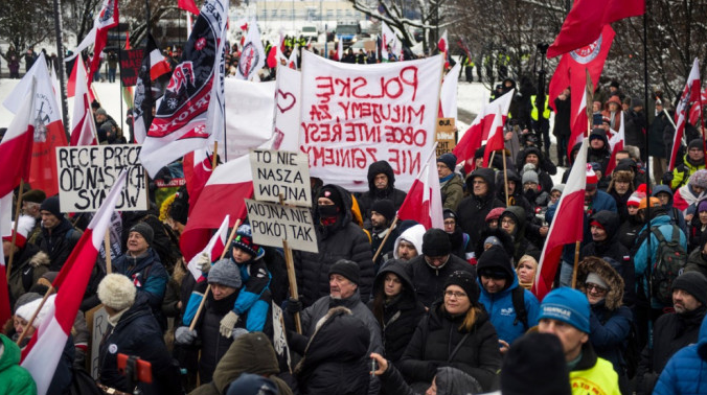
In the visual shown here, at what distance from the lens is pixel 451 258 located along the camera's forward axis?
6452 millimetres

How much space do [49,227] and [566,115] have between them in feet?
37.7

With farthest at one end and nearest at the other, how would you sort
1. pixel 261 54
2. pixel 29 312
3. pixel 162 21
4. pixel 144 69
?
1. pixel 162 21
2. pixel 261 54
3. pixel 144 69
4. pixel 29 312

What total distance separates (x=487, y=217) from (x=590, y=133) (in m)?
3.99

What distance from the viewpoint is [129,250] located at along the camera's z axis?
7.04 m

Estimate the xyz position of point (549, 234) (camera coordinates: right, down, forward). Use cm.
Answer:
(126, 24, 641)

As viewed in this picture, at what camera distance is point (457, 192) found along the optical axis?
9605 millimetres

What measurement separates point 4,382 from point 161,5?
110 feet

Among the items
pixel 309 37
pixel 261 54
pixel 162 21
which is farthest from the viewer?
pixel 309 37

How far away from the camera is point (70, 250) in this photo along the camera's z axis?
7611mm

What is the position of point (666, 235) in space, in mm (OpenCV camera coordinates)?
(2273, 277, 7234)

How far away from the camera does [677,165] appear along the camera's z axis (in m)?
13.2

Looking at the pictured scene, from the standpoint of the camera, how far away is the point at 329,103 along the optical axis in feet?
30.7

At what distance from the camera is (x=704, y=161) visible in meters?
11.2

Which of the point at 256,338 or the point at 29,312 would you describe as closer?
the point at 256,338

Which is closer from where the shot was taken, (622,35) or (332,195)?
(332,195)

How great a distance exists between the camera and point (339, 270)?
5.68 meters

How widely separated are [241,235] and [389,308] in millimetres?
1092

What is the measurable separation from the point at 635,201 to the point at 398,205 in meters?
2.04

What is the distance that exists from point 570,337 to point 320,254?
321 centimetres

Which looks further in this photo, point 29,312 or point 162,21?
point 162,21

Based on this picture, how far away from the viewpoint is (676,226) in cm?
738

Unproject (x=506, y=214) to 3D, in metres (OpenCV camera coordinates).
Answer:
(1.22, 0.14, 7.93)
